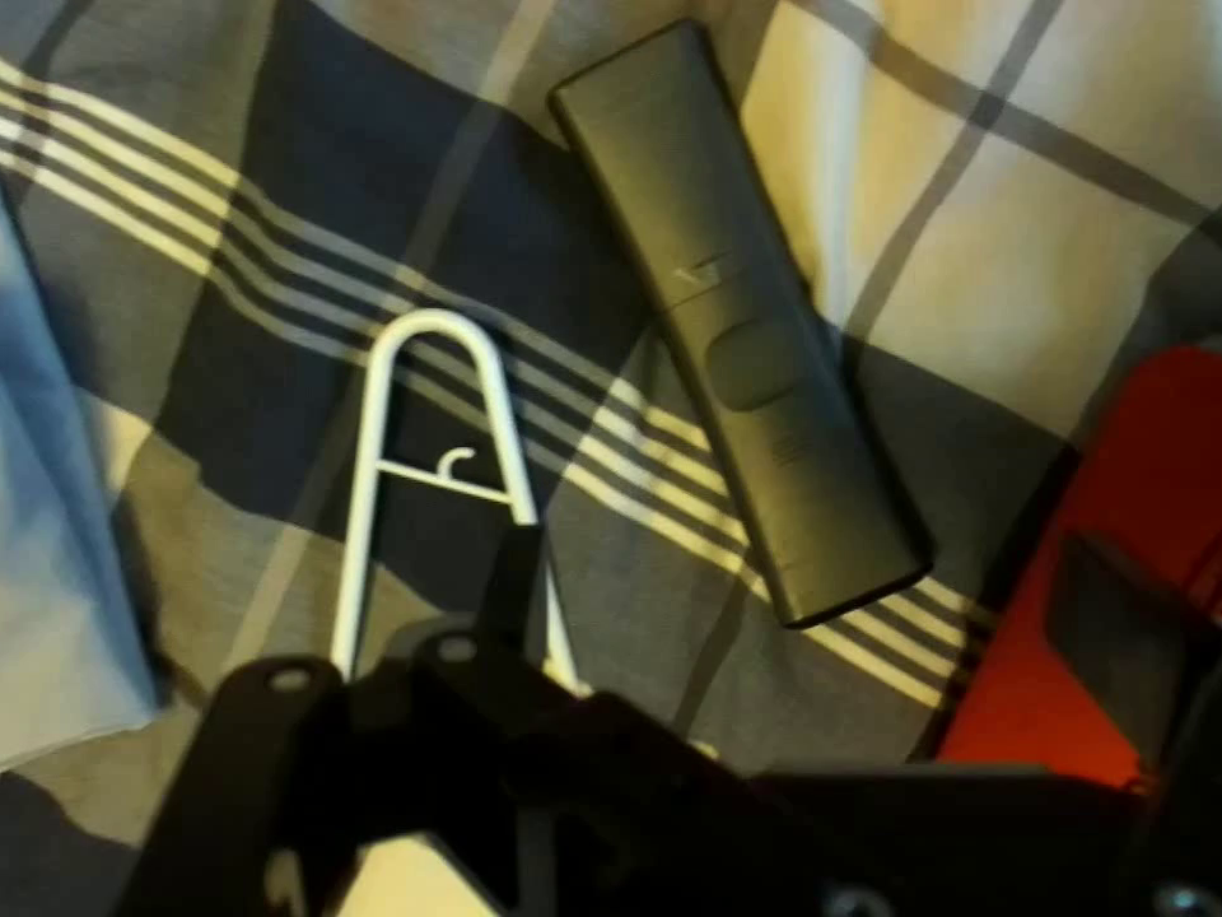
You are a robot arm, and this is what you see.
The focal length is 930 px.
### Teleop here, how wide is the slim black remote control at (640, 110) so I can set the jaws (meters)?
0.045 meters

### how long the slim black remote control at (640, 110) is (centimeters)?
18.9 centimeters

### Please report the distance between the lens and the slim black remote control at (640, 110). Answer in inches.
11.5 inches

